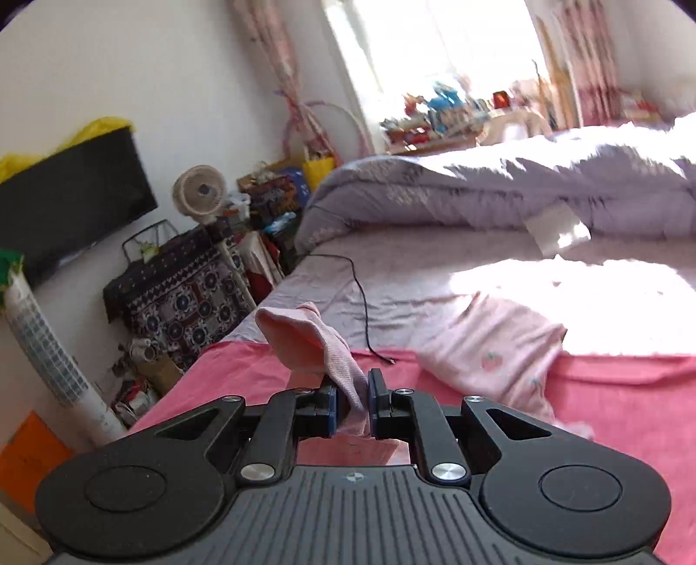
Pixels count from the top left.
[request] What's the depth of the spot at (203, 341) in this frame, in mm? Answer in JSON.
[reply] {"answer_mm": 1585}
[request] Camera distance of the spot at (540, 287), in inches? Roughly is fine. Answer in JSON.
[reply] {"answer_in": 23}
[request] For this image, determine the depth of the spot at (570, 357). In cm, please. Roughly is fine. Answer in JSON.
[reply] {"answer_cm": 42}
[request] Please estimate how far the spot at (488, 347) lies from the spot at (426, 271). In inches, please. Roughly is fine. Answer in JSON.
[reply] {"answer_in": 14}
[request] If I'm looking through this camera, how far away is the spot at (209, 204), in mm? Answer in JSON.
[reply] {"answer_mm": 1438}
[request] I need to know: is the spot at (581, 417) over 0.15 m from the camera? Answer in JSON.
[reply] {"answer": true}
